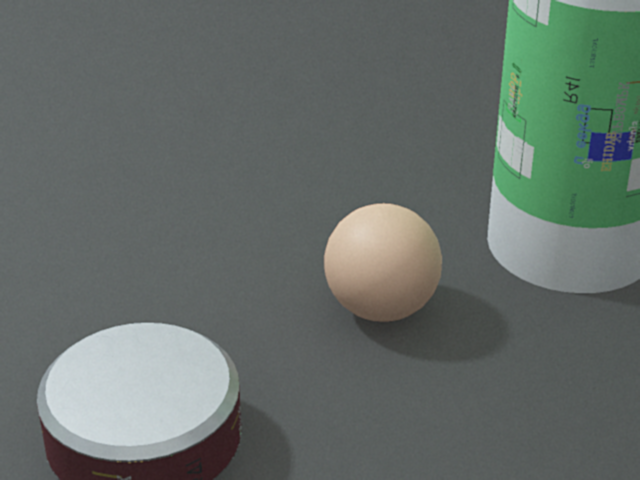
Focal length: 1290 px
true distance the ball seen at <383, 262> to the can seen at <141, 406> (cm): 13.4
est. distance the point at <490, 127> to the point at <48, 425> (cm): 36.3
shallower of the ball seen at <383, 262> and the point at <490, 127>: ball seen at <383, 262>
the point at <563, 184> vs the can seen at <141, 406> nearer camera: can seen at <141, 406>
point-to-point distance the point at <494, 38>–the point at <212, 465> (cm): 44.4
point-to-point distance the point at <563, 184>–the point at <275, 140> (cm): 21.3
